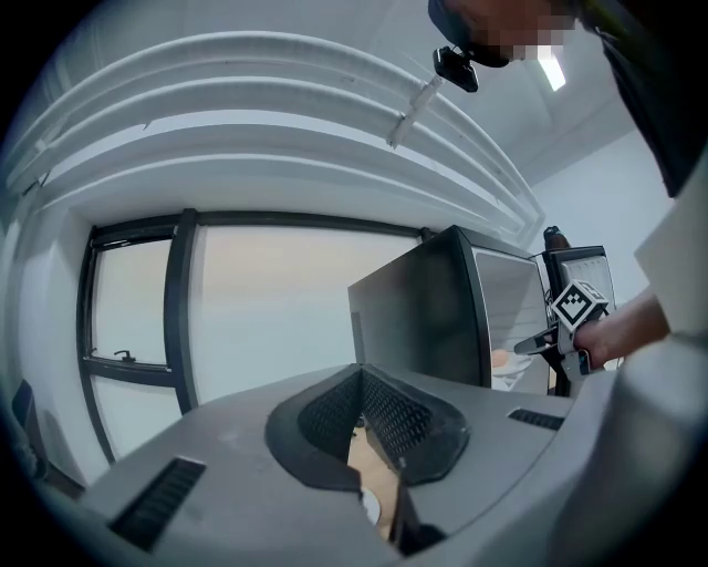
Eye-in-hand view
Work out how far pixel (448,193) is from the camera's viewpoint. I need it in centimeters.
About 115.1 centimeters.
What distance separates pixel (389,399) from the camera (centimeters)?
About 7.9 centimeters.
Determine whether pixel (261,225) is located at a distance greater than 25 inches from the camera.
Yes.
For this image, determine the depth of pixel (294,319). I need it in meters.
About 0.840 meters.
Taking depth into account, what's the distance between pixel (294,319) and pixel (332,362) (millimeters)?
About 311 millimeters.
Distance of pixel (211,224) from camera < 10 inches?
No.
